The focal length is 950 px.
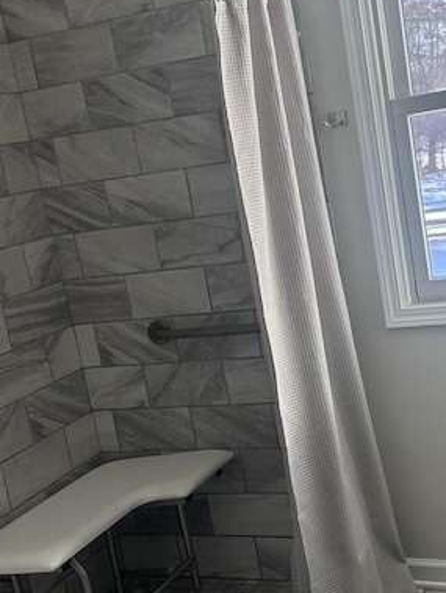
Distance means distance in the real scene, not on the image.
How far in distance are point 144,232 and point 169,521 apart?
3.27 feet

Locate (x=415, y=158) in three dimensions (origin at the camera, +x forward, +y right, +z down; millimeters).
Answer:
(2733, 560, -400)

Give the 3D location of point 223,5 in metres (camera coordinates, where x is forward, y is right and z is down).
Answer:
(2.47, 0.00, -0.75)

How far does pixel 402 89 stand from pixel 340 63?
0.64 feet

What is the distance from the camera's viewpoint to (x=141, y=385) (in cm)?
323

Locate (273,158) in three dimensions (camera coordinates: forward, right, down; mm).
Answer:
(2584, 138, -373)

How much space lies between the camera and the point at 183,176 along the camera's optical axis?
3.00 meters

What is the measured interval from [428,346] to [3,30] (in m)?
1.70

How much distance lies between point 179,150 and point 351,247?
63 centimetres

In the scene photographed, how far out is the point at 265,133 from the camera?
8.47 ft

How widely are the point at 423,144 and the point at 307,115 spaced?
1.15ft

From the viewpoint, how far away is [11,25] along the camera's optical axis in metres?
3.16

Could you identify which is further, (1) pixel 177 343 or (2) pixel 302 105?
(1) pixel 177 343

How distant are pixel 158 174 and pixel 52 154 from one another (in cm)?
40

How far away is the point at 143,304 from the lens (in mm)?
3157

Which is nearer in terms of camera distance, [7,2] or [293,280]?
[293,280]

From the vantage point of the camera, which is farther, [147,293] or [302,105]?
[147,293]

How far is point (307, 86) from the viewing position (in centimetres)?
275

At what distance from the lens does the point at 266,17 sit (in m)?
2.57

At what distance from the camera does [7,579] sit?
286 centimetres

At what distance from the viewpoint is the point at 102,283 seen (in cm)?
321
